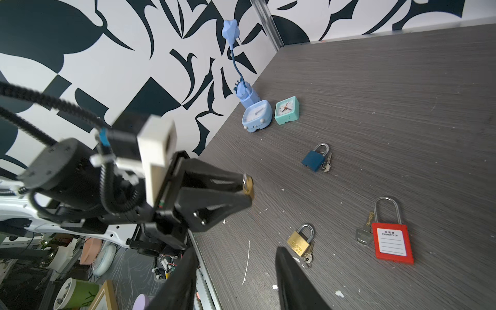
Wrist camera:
1. After the wrist spins the camera 360 degrees about its viewing axis, where does the key at (364, 237) appear, right or left?
Right
2. If someone wants the gripper to back off from the small brass padlock at (297, 242), which way, left or right, should they move it in the camera's view?
Left
3. Scanning the photo bottom row first and moving up, which gets encountered later, the small brass padlock at (297, 242) or the larger padlock at (314, 159)?
The larger padlock
4. If this image loads line by line from the top down, which of the key at (364, 237) or the larger padlock at (314, 159) appears on screen first?
The larger padlock
5. From the viewpoint of someone looking back toward the camera, is the red padlock at (391, 240) on their right or left?
Left
6. Would the red padlock at (391, 240) be in the half of this photo touching the neighbouring image if the neighbour went on the right?
Yes
